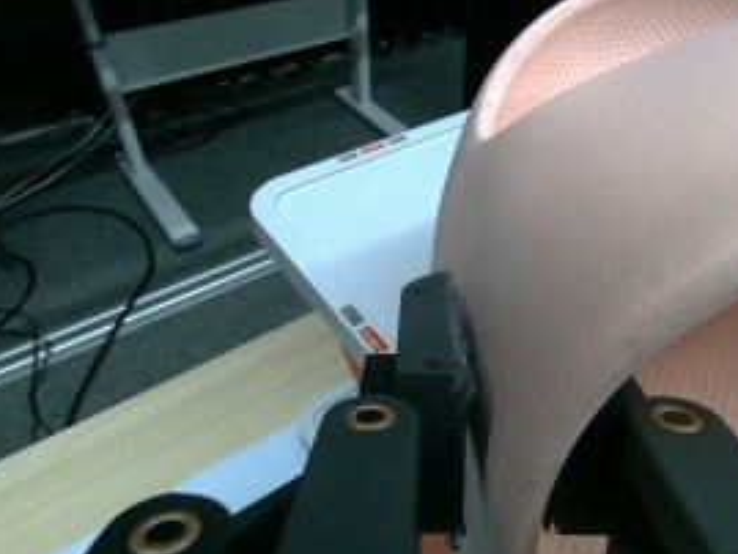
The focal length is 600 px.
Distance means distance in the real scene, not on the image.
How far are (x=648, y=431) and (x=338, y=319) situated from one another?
142 millimetres

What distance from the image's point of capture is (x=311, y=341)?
448 millimetres

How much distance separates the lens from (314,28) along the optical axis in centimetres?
183.7

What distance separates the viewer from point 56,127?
1.990 m

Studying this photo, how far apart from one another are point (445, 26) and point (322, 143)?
1.027 m

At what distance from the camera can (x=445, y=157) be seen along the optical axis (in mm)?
269

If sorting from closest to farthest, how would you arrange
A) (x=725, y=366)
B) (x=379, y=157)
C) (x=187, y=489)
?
(x=725, y=366) → (x=379, y=157) → (x=187, y=489)

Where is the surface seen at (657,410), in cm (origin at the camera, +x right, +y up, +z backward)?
(3.6, -1.7, -7.0)

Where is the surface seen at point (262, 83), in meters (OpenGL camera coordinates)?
(-0.380, 0.701, -2.210)

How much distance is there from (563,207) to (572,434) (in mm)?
30

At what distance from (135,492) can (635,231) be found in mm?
371

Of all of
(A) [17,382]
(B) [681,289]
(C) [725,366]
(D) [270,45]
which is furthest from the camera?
(D) [270,45]

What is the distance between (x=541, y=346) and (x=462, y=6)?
2.750 meters

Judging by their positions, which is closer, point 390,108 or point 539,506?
point 539,506

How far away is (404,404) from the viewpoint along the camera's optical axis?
0.073m

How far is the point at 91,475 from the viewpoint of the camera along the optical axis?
378 millimetres

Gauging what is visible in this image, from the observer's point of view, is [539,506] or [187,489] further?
[187,489]

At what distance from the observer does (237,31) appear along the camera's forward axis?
171.3cm

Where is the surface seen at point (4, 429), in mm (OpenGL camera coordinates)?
(-687, -290, -1196)

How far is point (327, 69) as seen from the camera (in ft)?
7.557

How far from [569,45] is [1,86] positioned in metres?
2.118

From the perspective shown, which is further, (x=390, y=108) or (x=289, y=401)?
(x=390, y=108)

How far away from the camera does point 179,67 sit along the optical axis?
5.530 feet
